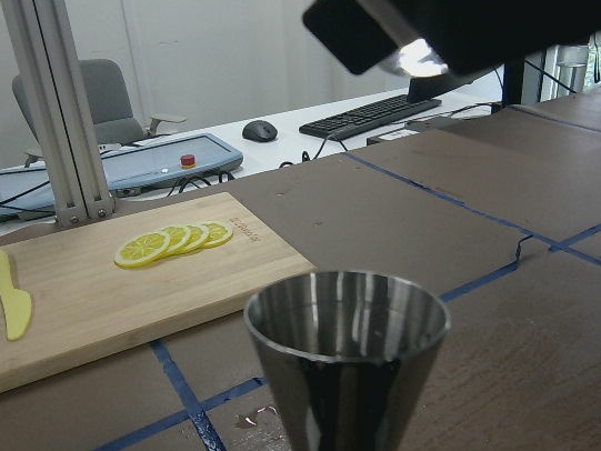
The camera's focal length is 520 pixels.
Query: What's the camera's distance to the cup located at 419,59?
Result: Approximately 0.119 metres.
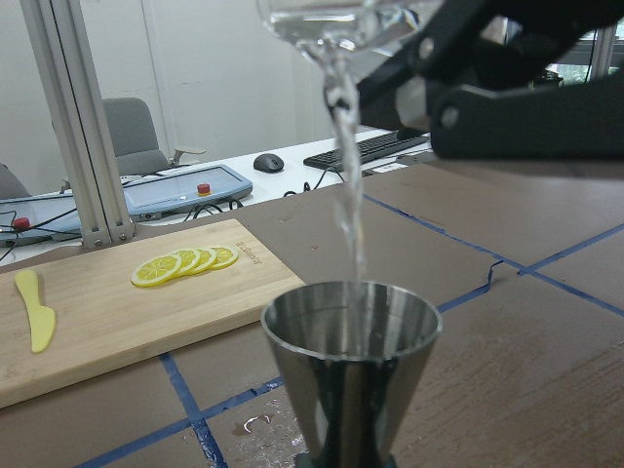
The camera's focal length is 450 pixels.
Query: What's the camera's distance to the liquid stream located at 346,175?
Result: Approximately 0.147 metres.
